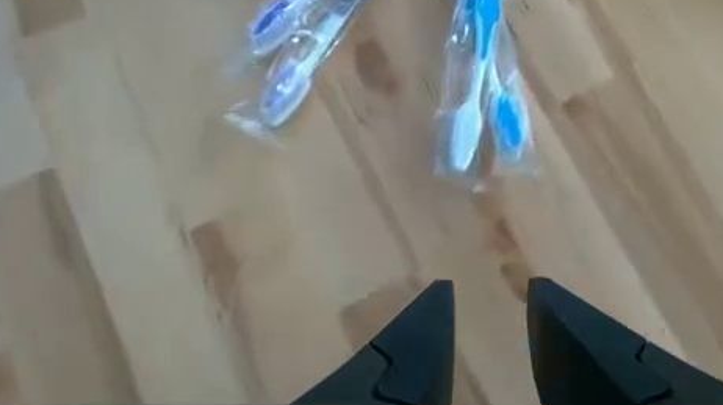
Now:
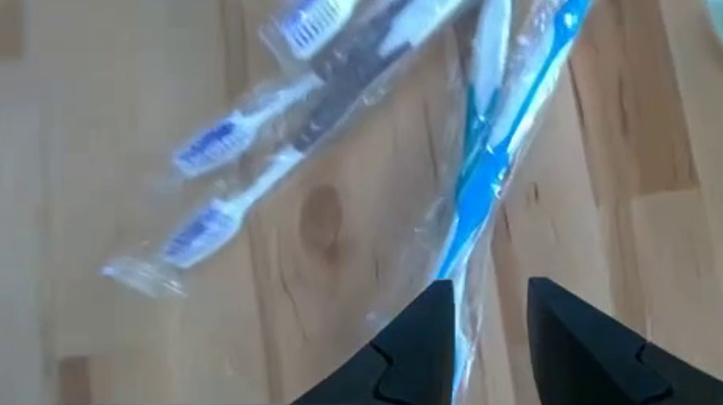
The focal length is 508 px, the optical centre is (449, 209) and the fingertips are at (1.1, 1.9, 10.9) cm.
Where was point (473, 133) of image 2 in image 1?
out of view
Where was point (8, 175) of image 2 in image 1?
[98, 98]
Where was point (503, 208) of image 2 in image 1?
[506, 15]
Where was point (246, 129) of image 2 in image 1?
[293, 7]
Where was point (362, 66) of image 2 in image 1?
out of view
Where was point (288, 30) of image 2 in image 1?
out of view
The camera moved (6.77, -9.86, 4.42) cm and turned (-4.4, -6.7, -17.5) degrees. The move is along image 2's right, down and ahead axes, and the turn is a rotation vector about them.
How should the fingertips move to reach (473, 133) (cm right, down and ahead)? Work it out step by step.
Match in image 1: out of view, so can't triangulate
Depth ≈ 19.5 cm
Right of the camera = (x − centre x) × depth / focal length = (473 − 449) × 19.5 / 508 = 0.9 cm
Down from the camera = (y − centre y) × depth / focal length = (133 − 209) × 19.5 / 508 = -2.9 cm
Offset = (right, down, depth) − fingertips = (0.9, -2.9, 19.5) − (1.1, 1.9, 10.9) = (-0.2, -4.8, 8.6) cm
Between the fingers? no
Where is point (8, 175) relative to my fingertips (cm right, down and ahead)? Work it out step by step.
Match in image 1: (98, 98)
Lens distortion: small
Corrected for the turn = (98, 98) rotated by (4.4, 6.7, 17.5) degrees = (223, -23)
Disparity in x = 223 − 8 = 215 px
Pixels from centre = 223 − 449 = -226 px
Depth = (focal length × move right − pixels from centre × move ahead) / disparity = (508 × 6.77 − (-226) × 4.42) / 215 = (3439.16 − (-998.92)) / 215 = 4438.08 / 215 = 20.6 cm
Right of the camera ≈ -18.2 cm
Down from the camera ≈ -1.4 cm
Offset = (right, down, depth) − fingertips = (-18.2, -1.4, 20.6) − (1.1, 1.9, 10.9) = (-19.3, -3.3, 9.7) cm
Between the fingers? no
